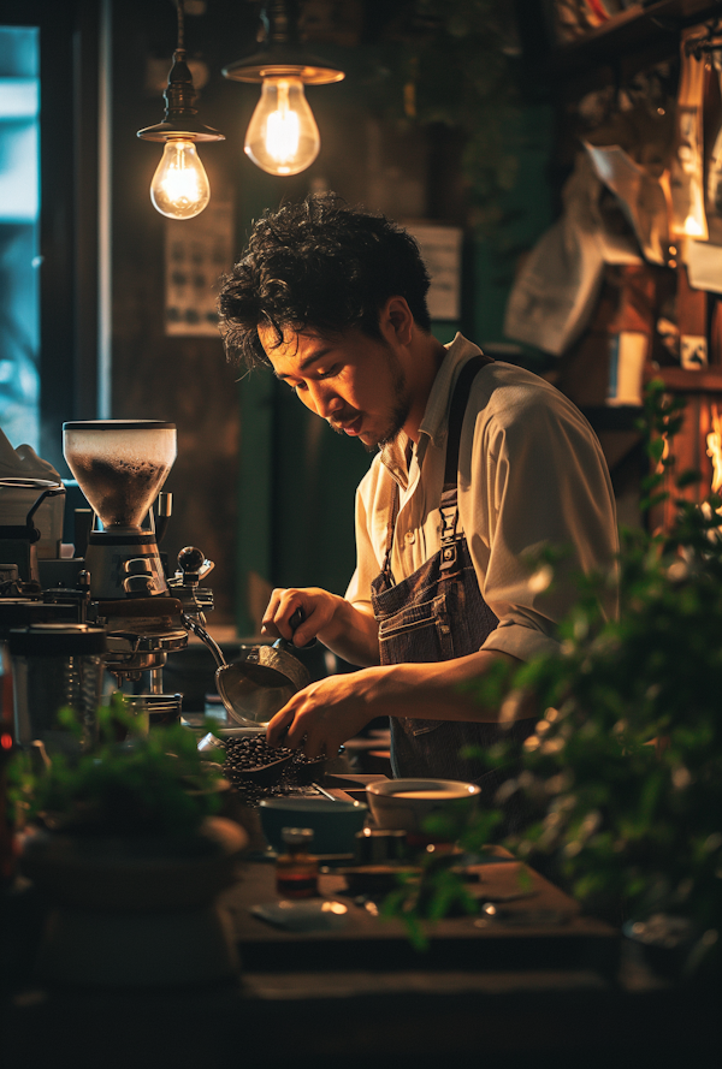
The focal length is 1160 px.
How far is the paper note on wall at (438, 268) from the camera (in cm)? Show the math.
Edge pixels: (434, 224), (434, 320)
True span ~ 31.7 cm
Span in pixels = 320 - 224 = 96 px
Depth = focal length * true span / span in pixels = 1160 * 31.7 / 96 = 383.0 cm
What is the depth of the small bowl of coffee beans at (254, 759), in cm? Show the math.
Edge pixels: (226, 754), (295, 754)
True span ~ 10.3 cm
Span in pixels = 295 - 226 = 69 px
Depth = focal length * true span / span in pixels = 1160 * 10.3 / 69 = 173.2 cm
